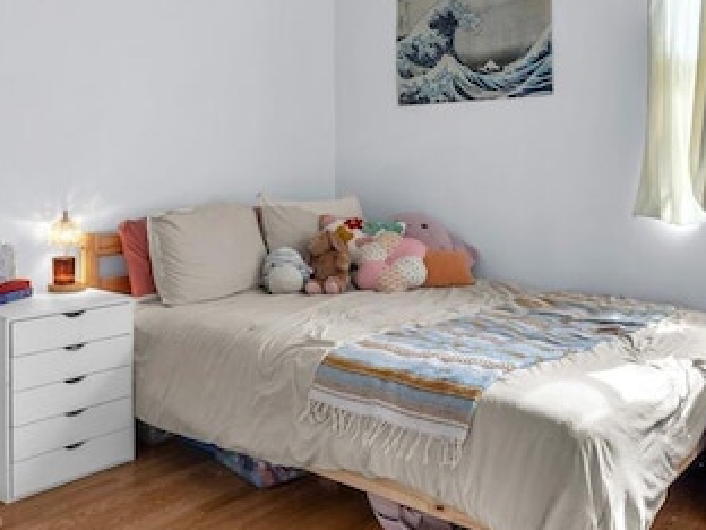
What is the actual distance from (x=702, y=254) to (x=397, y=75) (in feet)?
5.69

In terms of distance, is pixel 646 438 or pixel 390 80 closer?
pixel 646 438

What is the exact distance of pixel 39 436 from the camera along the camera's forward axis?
266cm

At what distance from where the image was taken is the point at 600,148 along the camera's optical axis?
132 inches

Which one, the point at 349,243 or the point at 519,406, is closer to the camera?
the point at 519,406

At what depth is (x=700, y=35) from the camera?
9.53 feet

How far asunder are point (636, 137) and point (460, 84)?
2.98 ft

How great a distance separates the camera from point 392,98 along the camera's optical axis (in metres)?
4.06

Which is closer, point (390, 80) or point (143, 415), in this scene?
point (143, 415)

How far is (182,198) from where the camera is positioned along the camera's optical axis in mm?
3565

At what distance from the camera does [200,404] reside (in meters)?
2.72

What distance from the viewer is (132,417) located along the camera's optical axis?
9.71ft

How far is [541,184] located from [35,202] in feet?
7.20

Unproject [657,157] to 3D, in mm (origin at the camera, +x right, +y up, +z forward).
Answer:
(1210, 434, 3092)

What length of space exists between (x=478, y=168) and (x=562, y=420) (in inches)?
81.0

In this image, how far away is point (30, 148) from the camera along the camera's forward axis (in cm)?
295

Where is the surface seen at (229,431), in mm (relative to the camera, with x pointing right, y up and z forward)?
(-410, -543, 2627)

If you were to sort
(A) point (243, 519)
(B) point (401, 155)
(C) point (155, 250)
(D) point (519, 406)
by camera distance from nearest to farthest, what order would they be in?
(D) point (519, 406) → (A) point (243, 519) → (C) point (155, 250) → (B) point (401, 155)

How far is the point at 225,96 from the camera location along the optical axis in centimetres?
372

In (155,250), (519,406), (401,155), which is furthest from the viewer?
(401,155)

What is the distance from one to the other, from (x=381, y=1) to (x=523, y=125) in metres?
1.10

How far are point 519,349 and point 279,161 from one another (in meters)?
2.03

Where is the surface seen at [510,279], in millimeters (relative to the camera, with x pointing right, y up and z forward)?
(741, -60, 3714)
